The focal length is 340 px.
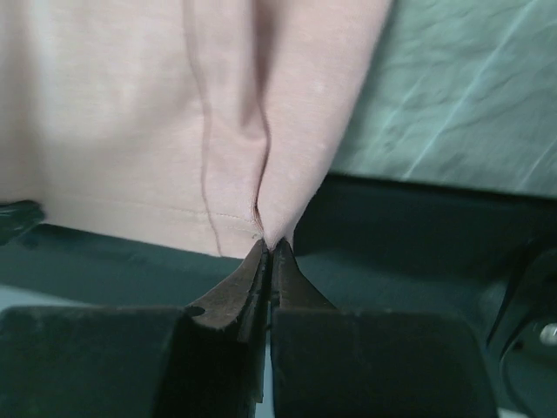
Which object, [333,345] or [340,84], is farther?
[340,84]

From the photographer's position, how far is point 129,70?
139mm

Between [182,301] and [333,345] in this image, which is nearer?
[333,345]

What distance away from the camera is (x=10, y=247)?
0.229 m

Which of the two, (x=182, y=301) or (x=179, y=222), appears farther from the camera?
(x=182, y=301)

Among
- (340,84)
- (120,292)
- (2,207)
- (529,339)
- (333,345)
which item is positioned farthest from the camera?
(120,292)

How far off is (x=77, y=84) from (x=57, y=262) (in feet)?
0.428

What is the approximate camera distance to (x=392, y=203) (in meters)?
0.144

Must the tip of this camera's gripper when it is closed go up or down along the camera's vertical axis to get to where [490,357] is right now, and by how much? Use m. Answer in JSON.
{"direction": "down", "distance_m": 0.054}

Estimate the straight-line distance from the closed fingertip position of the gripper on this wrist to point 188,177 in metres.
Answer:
0.051

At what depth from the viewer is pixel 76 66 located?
146 mm

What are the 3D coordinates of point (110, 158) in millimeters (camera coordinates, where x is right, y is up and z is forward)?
(-84, 23, 163)

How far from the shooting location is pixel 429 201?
0.459 ft

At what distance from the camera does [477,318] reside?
0.535 feet

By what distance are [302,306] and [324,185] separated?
0.078 metres

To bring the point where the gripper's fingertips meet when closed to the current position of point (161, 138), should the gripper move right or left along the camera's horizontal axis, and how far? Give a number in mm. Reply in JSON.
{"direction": "left", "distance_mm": 50}

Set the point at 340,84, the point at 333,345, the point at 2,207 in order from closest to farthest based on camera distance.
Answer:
the point at 333,345, the point at 340,84, the point at 2,207

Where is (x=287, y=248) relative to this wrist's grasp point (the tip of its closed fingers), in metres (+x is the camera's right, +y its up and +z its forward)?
(0.006, 0.003, -0.017)

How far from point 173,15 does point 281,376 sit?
135 mm

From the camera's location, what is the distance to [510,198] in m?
0.131

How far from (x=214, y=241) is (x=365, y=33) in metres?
0.113

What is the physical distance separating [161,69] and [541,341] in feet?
0.659

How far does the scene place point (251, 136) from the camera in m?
0.139

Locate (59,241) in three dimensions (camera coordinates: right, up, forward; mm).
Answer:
(-142, -22, 212)

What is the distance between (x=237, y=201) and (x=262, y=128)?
1.39 inches

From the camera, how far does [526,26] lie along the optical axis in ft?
0.340

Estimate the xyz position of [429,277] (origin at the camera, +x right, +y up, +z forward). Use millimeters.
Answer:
(67, -33, 158)
